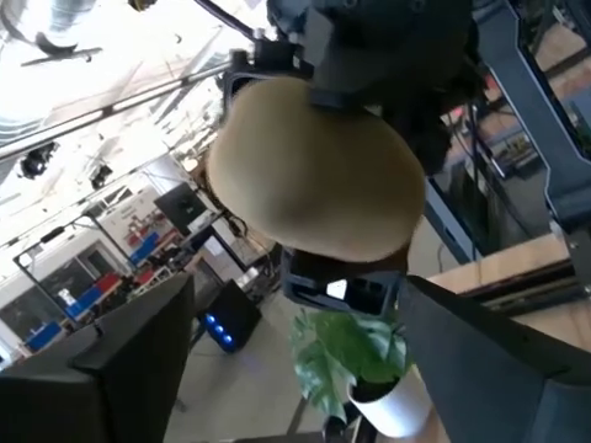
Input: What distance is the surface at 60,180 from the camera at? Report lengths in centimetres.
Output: roughly 416 centimeters
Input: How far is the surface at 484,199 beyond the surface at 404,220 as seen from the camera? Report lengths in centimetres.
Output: roughly 203 centimeters
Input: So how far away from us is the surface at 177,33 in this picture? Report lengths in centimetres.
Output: roughly 361 centimeters
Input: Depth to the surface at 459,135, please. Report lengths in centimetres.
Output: roughly 151 centimeters
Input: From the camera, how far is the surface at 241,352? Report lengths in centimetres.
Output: roughly 364 centimeters
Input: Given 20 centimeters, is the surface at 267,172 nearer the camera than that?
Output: yes
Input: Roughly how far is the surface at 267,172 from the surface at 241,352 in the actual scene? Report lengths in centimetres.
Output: roughly 378 centimeters
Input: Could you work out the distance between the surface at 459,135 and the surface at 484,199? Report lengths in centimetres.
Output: roughly 76 centimeters
